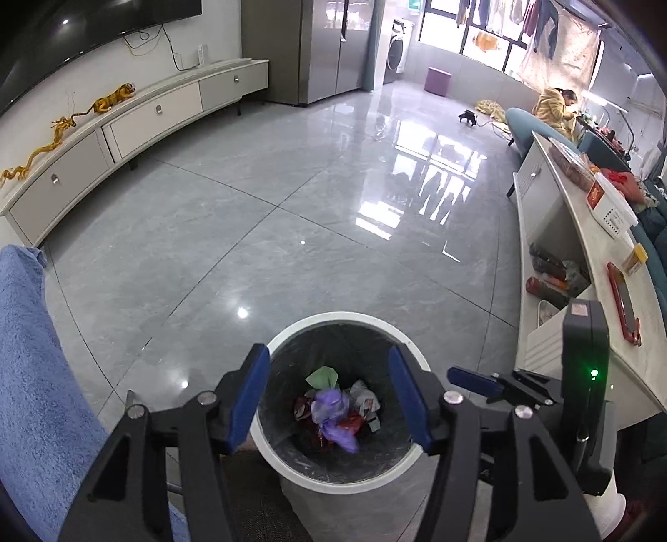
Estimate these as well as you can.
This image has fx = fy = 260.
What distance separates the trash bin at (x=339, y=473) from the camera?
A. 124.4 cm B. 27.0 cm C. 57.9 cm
B
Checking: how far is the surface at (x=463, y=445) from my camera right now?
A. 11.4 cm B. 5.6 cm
B
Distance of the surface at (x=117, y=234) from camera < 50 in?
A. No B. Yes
B
